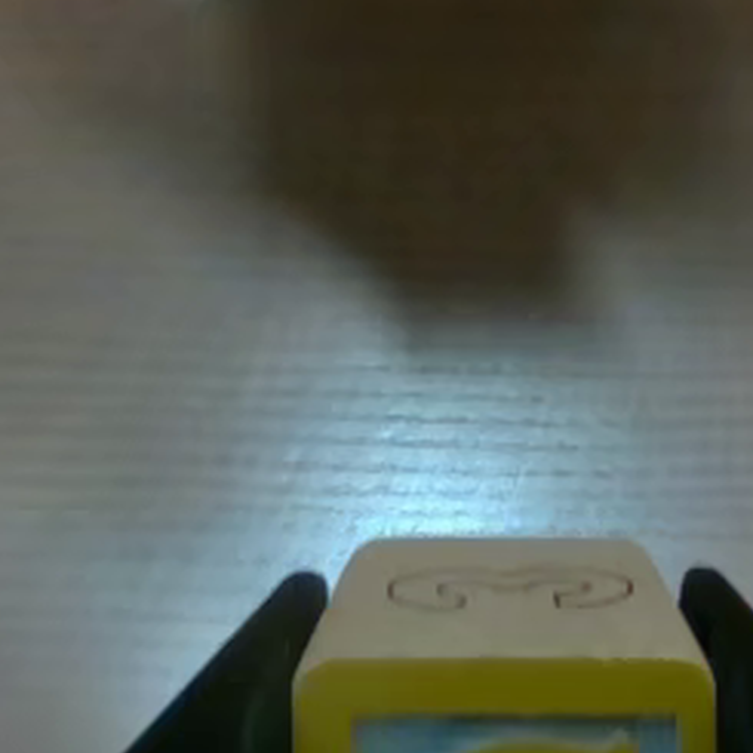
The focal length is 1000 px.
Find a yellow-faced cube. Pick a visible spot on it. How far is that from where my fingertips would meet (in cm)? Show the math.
Where the fingertips would meet: at (477, 631), depth ≈ 9.5 cm
Yellow-faced cube: at (502, 680), depth ≈ 6.8 cm
Forward = object depth − fingertip depth = 6.8 − 9.5 = -2.7 cm
Right of the fingertips ≈ 0.2 cm
Down from the fingertips ≈ -0.6 cm
Distance = √(forward² + right² + down²) = √((-2.7)² + 0.2² + (-0.6)²) = 2.8 cm
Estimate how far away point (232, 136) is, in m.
0.130
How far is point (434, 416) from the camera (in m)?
0.141
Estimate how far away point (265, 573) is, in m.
0.145
